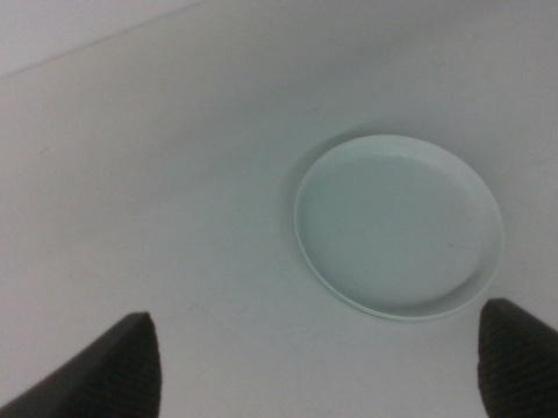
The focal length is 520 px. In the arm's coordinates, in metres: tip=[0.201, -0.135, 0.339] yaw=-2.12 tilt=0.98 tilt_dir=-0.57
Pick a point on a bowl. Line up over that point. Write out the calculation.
Bowl: at (401, 226)
Spot straight below the gripper: below the picture
Offset right in the picture: about 0.089 m
Offset up in the picture: about 0.218 m
Picture right, in the arm's axes = (cos(yaw), sin(yaw)) = (cos(-2.12), sin(-2.12)) = (-0.522, -0.853)
Picture up, in the arm's axes = (-sin(yaw), cos(yaw)) = (0.853, -0.522)
Move = offset right * picture right + offset up * picture up = 0.089 * (-0.522, -0.853) + 0.218 * (0.853, -0.522) = (0.139, -0.190) m
New position = tip + move = (0.201, -0.135) + (0.139, -0.190) = (0.340, -0.325) m
Distance to move = sqrt(0.139^2 + (-0.190)^2) = 0.235 m
Lined up to begin with (within 0.02 m)? 0.235 >= 0.02, so no
